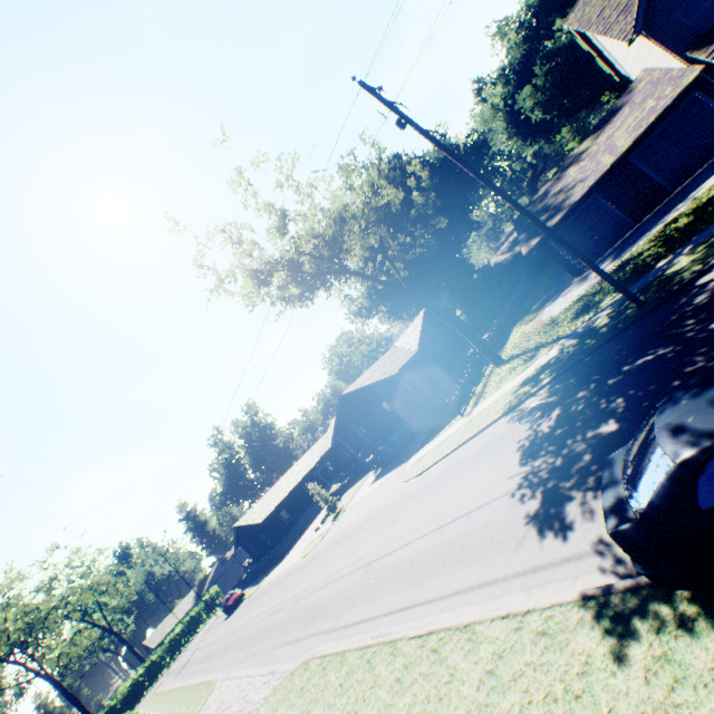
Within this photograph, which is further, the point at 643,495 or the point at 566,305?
the point at 566,305

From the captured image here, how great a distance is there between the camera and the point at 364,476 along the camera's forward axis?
35.0m

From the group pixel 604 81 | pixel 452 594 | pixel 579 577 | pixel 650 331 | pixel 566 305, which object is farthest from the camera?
pixel 604 81

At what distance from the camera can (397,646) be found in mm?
8141

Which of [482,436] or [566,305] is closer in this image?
[482,436]

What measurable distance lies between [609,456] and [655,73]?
25713 millimetres

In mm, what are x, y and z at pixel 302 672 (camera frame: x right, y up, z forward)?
(-1732, -10090, 11430)

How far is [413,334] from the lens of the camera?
33344 millimetres

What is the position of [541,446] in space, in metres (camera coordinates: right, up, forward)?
(5.12, -2.49, 9.89)

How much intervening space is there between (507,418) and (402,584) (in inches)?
279

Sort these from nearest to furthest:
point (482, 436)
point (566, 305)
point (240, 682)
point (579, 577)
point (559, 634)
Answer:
point (559, 634) → point (579, 577) → point (482, 436) → point (240, 682) → point (566, 305)

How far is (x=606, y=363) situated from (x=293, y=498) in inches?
1737

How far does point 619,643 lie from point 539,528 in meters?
3.09

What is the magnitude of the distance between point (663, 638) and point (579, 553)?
2.06 metres

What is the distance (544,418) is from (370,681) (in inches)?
325

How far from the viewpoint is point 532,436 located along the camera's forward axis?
35.5 feet

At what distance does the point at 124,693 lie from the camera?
51.3 meters

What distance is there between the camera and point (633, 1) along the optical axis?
58.6ft

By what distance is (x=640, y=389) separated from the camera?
26.5 ft

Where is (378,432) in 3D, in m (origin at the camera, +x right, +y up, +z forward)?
(2.22, -7.69, 36.47)

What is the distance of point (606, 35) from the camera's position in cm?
1883

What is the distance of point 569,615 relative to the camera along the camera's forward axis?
5.16 meters

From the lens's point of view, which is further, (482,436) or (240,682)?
(240,682)
